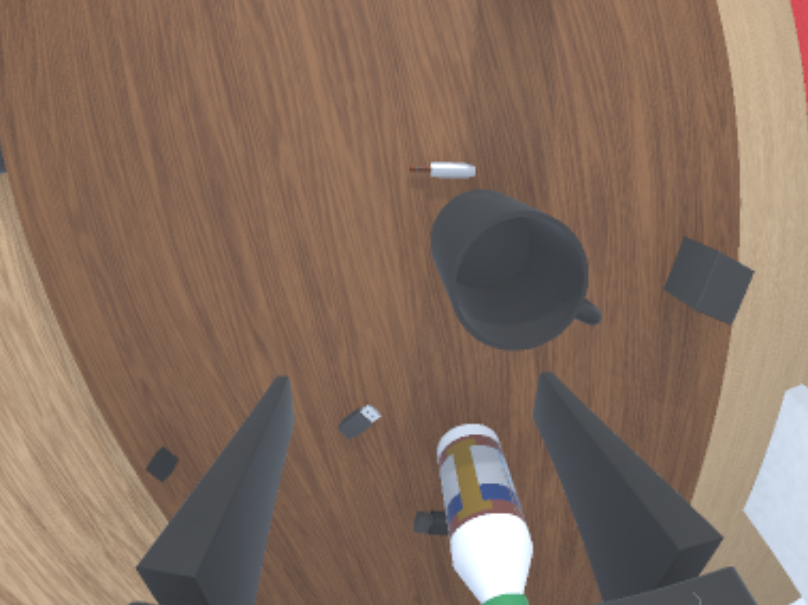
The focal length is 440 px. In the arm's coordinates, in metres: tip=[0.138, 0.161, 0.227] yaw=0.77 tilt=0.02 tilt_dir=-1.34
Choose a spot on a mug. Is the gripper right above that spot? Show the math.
Mug: at (510, 271)
Spot straight below the gripper: (399, 255)
Error right in the picture ≈ 0.079 m
Error up in the picture ≈ -0.009 m
Picture right, in the arm's axes = (cos(yaw), sin(yaw)) = (cos(0.77), sin(0.77)) = (0.718, 0.696)
Picture up, in the arm's axes = (-sin(yaw), cos(yaw)) = (-0.696, 0.718)
Move = error right × picture right + error up × picture up = 0.079 × (0.718, 0.696) + (-0.009) × (-0.696, 0.718) = (0.063, 0.049) m
Goal = tip + move = (0.138, 0.161) + (0.063, 0.049) = (0.201, 0.210) m
Distance to move = √(0.063² + 0.049²) = 0.080 m
Lined up (within 0.02 m)? 0.080 ≥ 0.02, so no
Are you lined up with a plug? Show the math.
Plug: at (446, 169)
Spot straight below the gripper: (399, 255)
Error right in the picture ≈ 0.030 m
Error up in the picture ≈ 0.060 m
Picture right, in the arm's axes = (cos(yaw), sin(yaw)) = (cos(0.77), sin(0.77)) = (0.718, 0.696)
Picture up, in the arm's axes = (-sin(yaw), cos(yaw)) = (-0.696, 0.718)
Move = error right × picture right + error up × picture up = 0.030 × (0.718, 0.696) + 0.060 × (-0.696, 0.718) = (-0.020, 0.064) m
Goal = tip + move = (0.138, 0.161) + (-0.020, 0.064) = (0.118, 0.225) m
Distance to move = √((-0.020)² + 0.064²) = 0.067 m
Lined up (within 0.02 m)? 0.067 ≥ 0.02, so no
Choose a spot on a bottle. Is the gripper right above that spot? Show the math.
Bottle: at (485, 520)
Spot straight below the gripper: (399, 255)
Error right in the picture ≈ 0.053 m
Error up in the picture ≈ -0.143 m
Picture right, in the arm's axes = (cos(yaw), sin(yaw)) = (cos(0.77), sin(0.77)) = (0.718, 0.696)
Picture up, in the arm's axes = (-sin(yaw), cos(yaw)) = (-0.696, 0.718)
Move = error right × picture right + error up × picture up = 0.053 × (0.718, 0.696) + (-0.143) × (-0.696, 0.718) = (0.138, -0.066) m
Goal = tip + move = (0.138, 0.161) + (0.138, -0.066) = (0.276, 0.095) m
Distance to move = √(0.138² + (-0.066)²) = 0.153 m
Lined up (within 0.02 m)? 0.153 ≥ 0.02, so no
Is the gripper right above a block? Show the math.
Block: at (708, 280)
Spot straight below the gripper: (399, 255)
Error right in the picture ≈ 0.223 m
Error up in the picture ≈ 0.003 m
Picture right, in the arm's axes = (cos(yaw), sin(yaw)) = (cos(0.77), sin(0.77)) = (0.718, 0.696)
Picture up, in the arm's axes = (-sin(yaw), cos(yaw)) = (-0.696, 0.718)
Move = error right × picture right + error up × picture up = 0.223 × (0.718, 0.696) + 0.003 × (-0.696, 0.718) = (0.158, 0.157) m
Goal = tip + move = (0.138, 0.161) + (0.158, 0.157) = (0.296, 0.318) m
Distance to move = √(0.158² + 0.157²) = 0.223 m
Lined up (within 0.02 m)? 0.223 ≥ 0.02, so no
